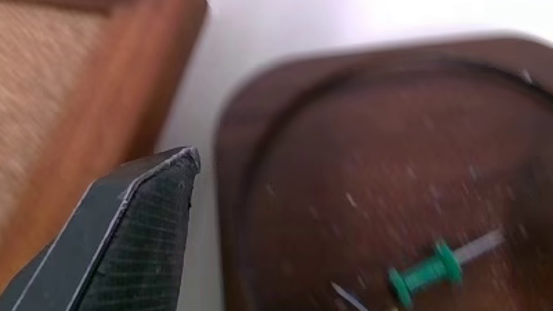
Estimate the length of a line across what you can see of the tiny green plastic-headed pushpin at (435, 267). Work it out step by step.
True size ≈ 2.8 cm
Opposite edges: (394, 289), (501, 233)
Size in the image = sqrt((501 - 394)^2 + (289 - 233)^2) = 121 px
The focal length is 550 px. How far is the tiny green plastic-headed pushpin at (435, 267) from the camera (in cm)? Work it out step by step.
Distance = focal length * true size / size in the image = 550 * 2.8 / 121 = 12.7 cm
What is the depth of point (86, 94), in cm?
12.7
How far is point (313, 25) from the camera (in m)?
0.155
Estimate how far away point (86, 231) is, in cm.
6.7
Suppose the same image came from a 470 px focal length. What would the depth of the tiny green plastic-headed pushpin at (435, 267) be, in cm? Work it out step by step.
Distance = focal length * true size / size in the image = 470 * 2.8 / 121 = 10.9 cm
